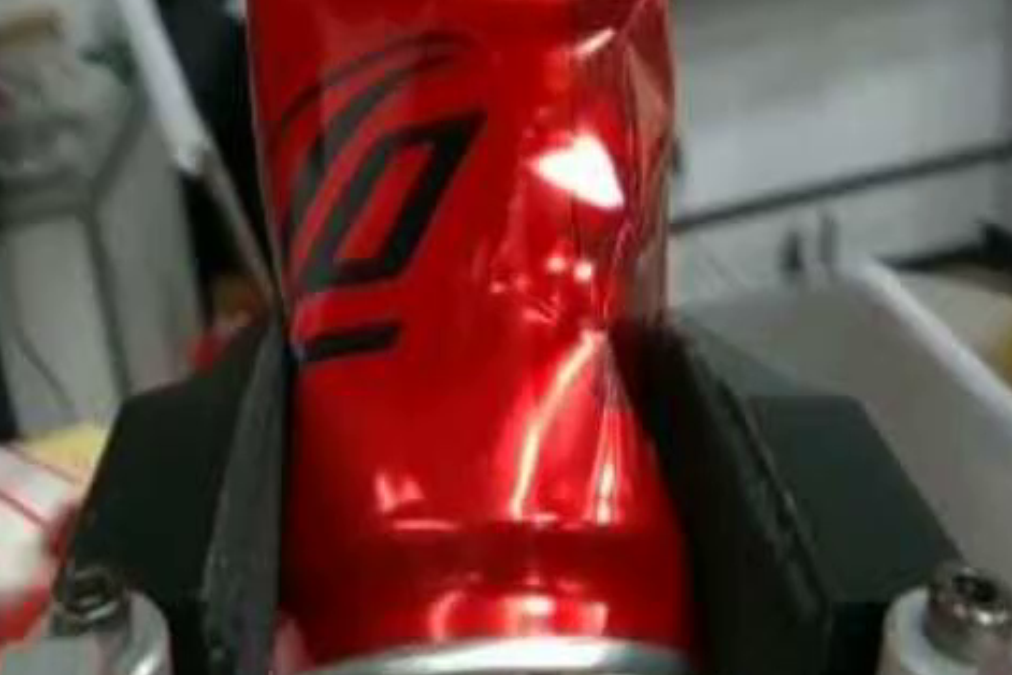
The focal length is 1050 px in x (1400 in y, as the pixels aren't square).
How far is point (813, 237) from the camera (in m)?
2.725
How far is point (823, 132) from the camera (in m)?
2.665
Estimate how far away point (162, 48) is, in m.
1.066
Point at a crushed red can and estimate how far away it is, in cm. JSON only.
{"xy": [460, 39], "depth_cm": 12.0}
